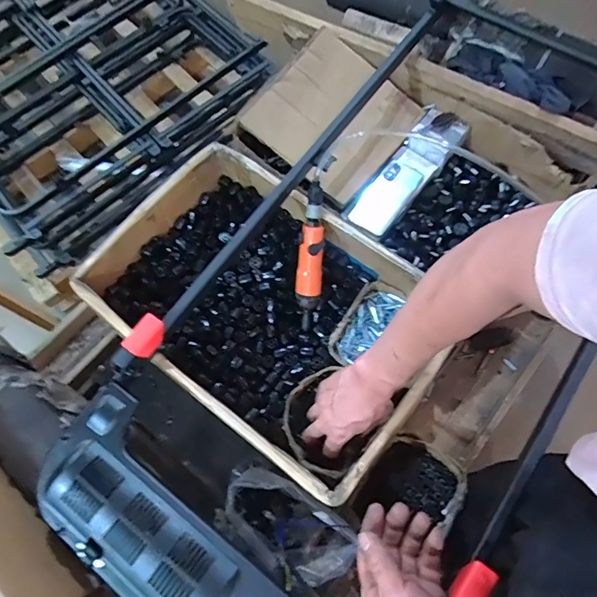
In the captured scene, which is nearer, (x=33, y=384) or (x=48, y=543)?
(x=48, y=543)

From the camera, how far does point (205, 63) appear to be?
2.018 metres

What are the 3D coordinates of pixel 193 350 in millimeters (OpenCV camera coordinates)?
(-176, 88, 768)

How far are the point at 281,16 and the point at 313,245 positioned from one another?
55.5cm

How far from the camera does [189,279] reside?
2.641 feet

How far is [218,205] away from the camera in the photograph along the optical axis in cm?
84.8

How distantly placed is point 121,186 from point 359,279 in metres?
1.227

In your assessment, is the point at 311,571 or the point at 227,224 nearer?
the point at 311,571

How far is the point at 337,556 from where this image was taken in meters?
0.687

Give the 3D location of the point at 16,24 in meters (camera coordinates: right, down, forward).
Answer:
(-1.179, -1.147, 1.907)

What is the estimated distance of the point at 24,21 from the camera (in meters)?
1.898

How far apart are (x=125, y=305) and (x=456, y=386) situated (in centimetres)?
61.2

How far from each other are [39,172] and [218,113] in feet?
2.376

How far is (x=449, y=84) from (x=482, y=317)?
1.929 feet

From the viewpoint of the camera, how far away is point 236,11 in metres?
1.034

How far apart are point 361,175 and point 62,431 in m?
0.660

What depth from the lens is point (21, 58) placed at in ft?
6.658

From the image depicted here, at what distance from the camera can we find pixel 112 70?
1844 millimetres

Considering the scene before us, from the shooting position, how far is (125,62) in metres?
1.830

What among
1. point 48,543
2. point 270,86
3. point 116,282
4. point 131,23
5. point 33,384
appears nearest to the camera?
point 48,543

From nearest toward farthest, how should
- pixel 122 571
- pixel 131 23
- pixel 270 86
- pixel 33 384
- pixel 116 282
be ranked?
pixel 122 571, pixel 33 384, pixel 116 282, pixel 270 86, pixel 131 23

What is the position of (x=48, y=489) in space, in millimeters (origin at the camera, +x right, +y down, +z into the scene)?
(-300, 229, 548)

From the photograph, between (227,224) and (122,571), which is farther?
(227,224)
